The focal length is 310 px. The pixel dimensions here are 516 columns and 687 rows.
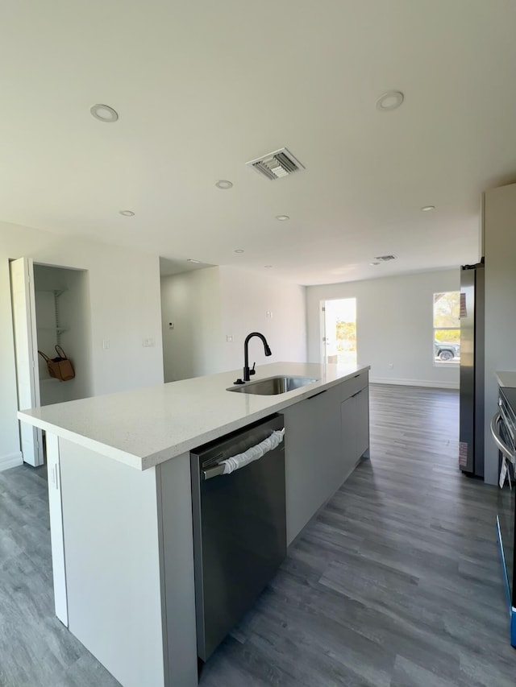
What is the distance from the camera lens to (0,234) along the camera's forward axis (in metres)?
3.06

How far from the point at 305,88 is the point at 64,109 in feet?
4.08

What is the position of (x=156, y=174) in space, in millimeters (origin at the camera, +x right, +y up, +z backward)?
(-755, 1254, -2279)

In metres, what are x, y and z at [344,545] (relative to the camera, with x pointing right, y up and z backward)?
(0.52, -1.21, -1.83)

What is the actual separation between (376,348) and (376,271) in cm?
189

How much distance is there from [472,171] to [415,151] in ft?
2.18

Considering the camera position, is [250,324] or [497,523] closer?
[497,523]

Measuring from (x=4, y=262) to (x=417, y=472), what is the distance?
4437mm

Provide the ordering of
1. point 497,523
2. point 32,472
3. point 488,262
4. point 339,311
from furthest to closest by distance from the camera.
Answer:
1. point 339,311
2. point 32,472
3. point 488,262
4. point 497,523

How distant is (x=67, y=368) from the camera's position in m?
4.01

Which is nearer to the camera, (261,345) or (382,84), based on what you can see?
(382,84)

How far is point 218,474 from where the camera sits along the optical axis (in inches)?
43.4

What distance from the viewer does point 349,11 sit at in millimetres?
1140

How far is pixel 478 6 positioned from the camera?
1131mm

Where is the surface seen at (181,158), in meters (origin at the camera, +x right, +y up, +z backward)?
(-0.52, 1.26, -2.08)

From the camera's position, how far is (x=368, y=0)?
1.10m

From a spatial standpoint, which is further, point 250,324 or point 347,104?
point 250,324

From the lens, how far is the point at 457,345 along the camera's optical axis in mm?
6398

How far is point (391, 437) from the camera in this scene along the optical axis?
3609 millimetres

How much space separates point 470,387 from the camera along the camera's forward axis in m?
2.65

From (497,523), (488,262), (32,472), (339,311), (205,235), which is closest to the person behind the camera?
(497,523)

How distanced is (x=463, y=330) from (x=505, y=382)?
2.54 feet

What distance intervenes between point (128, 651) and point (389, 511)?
5.78 ft
